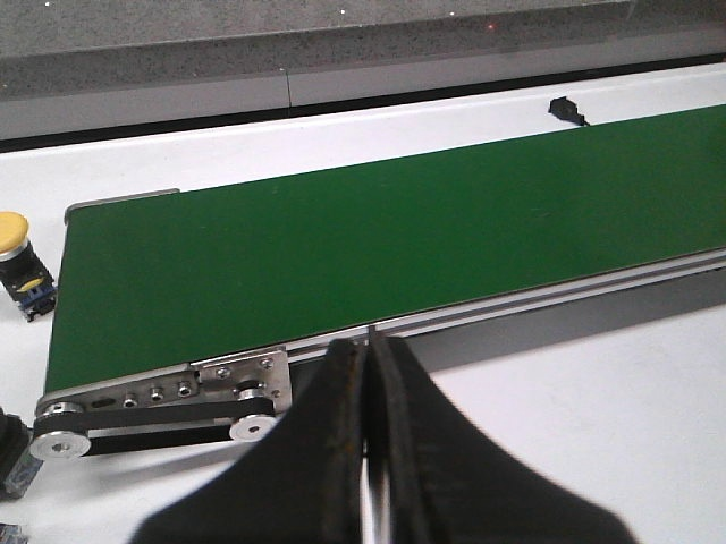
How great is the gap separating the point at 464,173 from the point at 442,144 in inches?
5.88

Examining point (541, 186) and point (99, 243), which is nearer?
point (99, 243)

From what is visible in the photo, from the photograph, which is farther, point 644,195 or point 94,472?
point 644,195

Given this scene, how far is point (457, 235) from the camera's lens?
1.237ft

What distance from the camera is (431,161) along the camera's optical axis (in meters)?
0.43

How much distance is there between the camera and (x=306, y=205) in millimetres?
398

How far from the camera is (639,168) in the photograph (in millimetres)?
427

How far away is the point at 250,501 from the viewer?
63mm

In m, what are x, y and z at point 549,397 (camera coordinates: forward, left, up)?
(0.369, -0.122, -0.099)

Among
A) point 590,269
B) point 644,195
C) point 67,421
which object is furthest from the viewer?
point 644,195

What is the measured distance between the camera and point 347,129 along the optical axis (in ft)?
1.91

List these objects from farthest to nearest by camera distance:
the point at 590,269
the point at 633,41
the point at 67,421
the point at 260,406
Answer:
1. the point at 633,41
2. the point at 590,269
3. the point at 260,406
4. the point at 67,421

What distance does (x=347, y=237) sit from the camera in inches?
14.80

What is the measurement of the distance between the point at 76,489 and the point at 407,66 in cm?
47.2

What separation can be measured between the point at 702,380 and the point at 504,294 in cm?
16.0

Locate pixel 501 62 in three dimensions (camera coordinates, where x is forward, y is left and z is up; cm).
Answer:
(61.3, -15.1, 20.2)

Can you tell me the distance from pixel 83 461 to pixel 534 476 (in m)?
0.34

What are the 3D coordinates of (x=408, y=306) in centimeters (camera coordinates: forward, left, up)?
(33.5, -2.7, -3.6)

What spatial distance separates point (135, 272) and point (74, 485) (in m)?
0.13

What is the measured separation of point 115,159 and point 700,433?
0.53 m

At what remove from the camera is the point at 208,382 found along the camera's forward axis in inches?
12.31

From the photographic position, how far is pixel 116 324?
1.065 feet

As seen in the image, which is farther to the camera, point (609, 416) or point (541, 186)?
point (541, 186)
